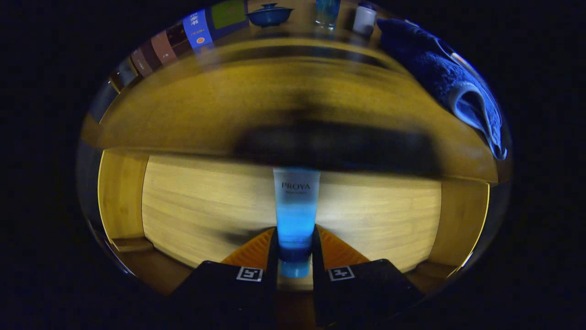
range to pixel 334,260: 0.081 m.
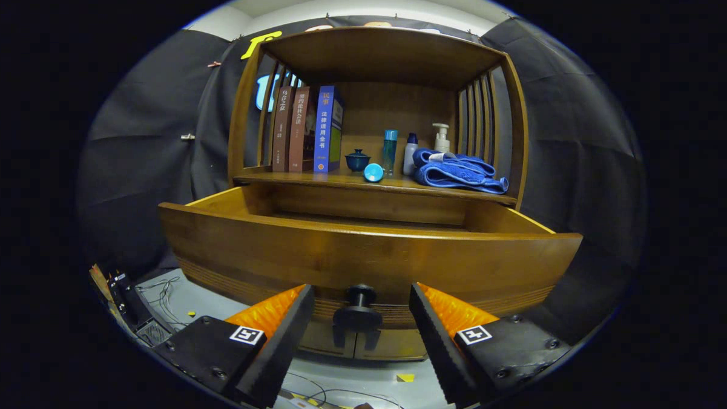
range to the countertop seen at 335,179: 0.345 m.
